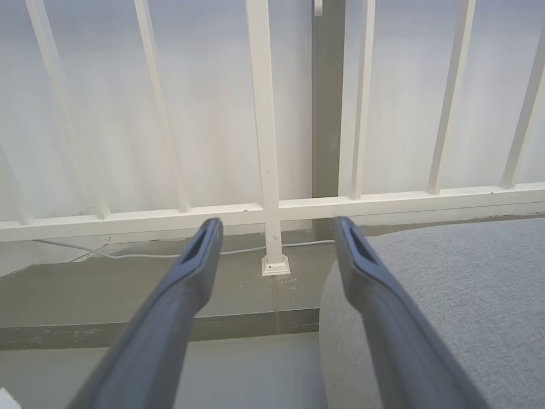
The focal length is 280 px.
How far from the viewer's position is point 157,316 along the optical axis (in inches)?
2.72

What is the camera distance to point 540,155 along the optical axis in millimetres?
875

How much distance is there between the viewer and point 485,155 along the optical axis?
2.938 ft

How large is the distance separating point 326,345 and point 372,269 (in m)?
0.340

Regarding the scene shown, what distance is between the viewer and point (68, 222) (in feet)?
2.137

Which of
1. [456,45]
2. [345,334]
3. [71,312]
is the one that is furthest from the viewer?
[71,312]

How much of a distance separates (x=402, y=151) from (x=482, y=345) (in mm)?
753

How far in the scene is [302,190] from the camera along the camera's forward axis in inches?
36.83

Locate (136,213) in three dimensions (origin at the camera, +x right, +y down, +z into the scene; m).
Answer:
(-0.329, 0.023, 0.664)

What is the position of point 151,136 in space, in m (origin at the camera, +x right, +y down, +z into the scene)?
(-0.362, -0.203, 0.820)

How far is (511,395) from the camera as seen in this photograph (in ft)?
0.600

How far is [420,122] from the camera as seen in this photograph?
0.837 metres

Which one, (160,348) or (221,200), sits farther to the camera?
(221,200)

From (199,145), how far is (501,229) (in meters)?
0.738

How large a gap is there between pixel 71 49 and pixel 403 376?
0.964m

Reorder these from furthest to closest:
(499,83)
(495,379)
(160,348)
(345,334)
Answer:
(499,83) > (345,334) > (495,379) > (160,348)

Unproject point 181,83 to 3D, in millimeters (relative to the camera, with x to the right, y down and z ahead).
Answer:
(-253, -336, 762)

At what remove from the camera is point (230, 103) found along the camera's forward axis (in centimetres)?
79.0

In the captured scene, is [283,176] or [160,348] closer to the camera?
[160,348]

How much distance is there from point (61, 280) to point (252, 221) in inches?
22.53

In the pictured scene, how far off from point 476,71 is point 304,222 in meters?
0.671

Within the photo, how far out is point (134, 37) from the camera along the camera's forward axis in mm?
700

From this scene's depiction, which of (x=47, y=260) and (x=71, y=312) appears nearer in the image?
(x=71, y=312)
